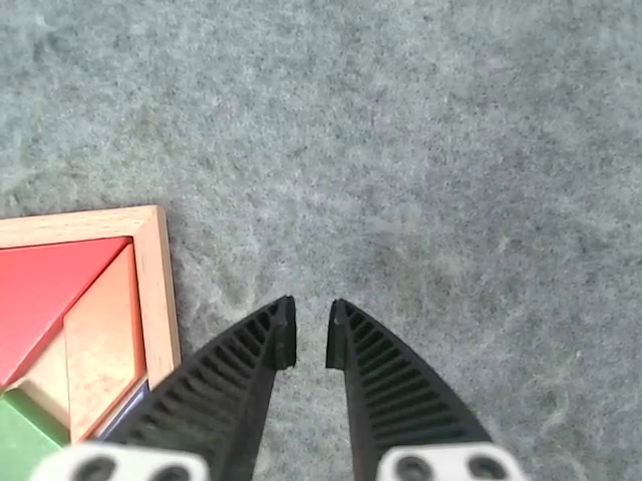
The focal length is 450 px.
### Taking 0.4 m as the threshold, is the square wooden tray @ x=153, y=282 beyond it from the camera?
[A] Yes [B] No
B

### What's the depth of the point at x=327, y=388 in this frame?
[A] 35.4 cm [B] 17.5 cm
B

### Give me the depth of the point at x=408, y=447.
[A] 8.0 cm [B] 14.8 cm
A

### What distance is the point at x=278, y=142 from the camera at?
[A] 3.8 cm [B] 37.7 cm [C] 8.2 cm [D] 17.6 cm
D

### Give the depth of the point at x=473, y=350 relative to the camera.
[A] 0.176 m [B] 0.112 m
A

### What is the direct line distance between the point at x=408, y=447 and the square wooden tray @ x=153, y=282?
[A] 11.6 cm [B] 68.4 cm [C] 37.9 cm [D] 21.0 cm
A

